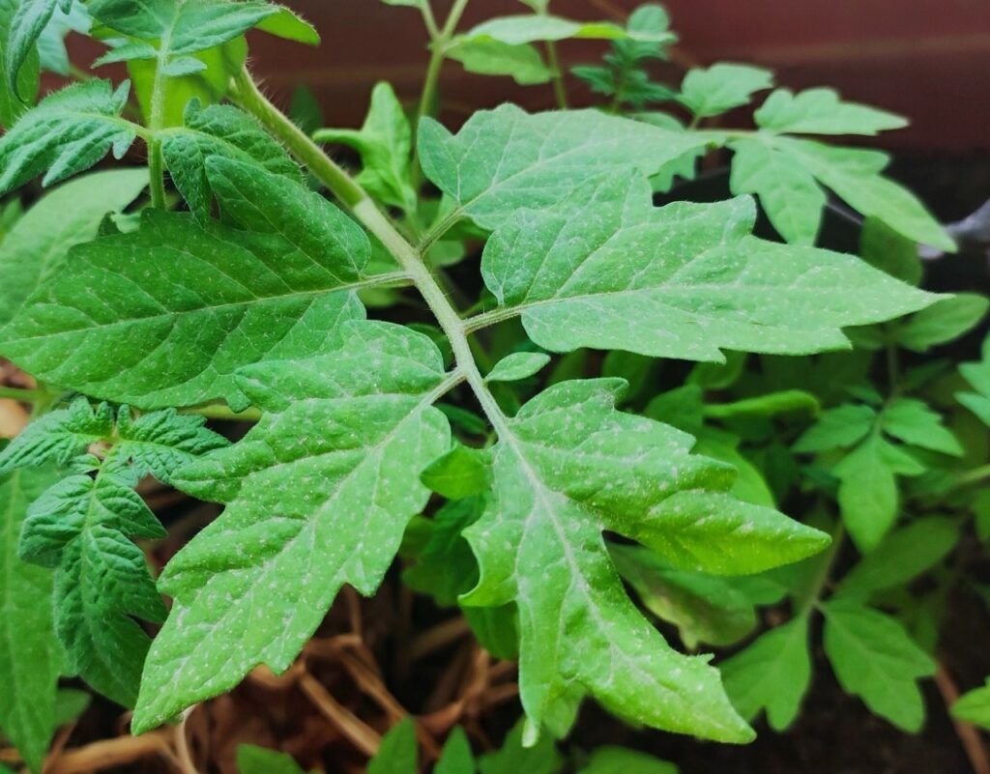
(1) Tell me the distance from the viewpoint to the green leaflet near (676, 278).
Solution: approx. 197 millimeters
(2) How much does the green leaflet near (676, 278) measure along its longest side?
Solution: approx. 71 millimeters
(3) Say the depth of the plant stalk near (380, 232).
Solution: approx. 228 millimeters
